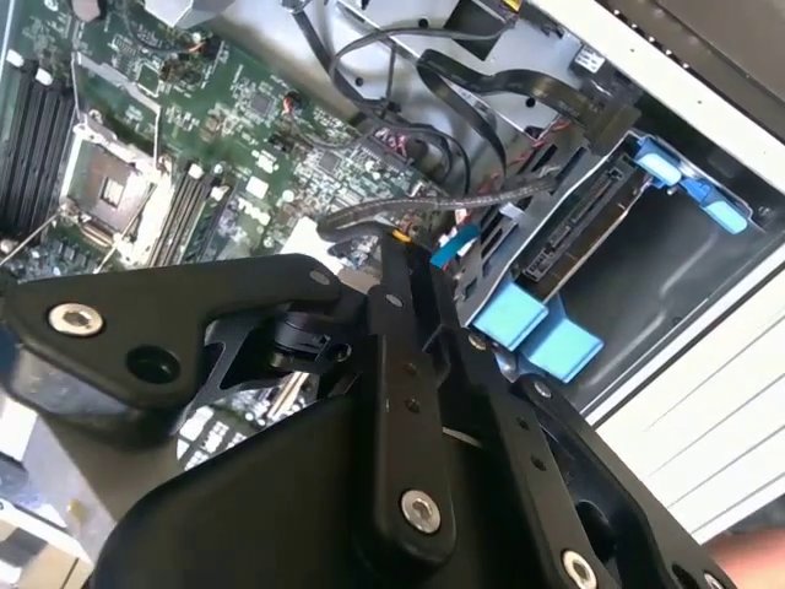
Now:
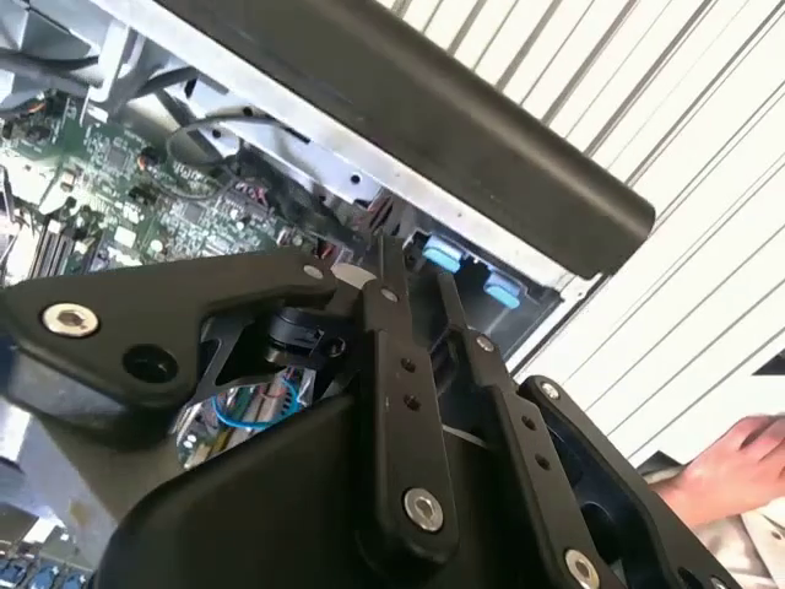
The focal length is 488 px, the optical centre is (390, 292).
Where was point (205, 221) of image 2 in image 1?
[338, 172]
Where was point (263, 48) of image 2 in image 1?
out of view
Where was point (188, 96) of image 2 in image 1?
[363, 8]
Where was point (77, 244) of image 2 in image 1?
[214, 190]
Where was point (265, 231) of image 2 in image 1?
[399, 184]
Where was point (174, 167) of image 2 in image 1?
[315, 113]
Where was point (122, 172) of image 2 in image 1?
[263, 119]
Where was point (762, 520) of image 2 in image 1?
out of view
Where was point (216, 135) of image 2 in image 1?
[359, 82]
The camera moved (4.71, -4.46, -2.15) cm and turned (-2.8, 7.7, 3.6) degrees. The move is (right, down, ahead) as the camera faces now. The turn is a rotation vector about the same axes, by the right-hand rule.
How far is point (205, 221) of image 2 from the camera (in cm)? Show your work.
In image 1: (338, 172)
Lens distortion: small
With the camera's turn undone = (338, 172) rotated by (2.8, -7.7, -3.6) degrees = (261, 149)
Parallax in y = 149 − 221 = -72 px
Pixels from centre = 149 − 292 = -143 px
Depth = (focal length × move down − pixels from centre × move ahead) / parallax = (488 × (-4.46) − (-143) × (-2.15)) / (-72) = (-2176.48 − 307.45) / (-72) = -2483.93 / (-72) = 34.5 cm
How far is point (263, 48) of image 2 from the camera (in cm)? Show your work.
In image 1: out of view, so can't triangulate
Estimated depth ≈ 15.9 cm
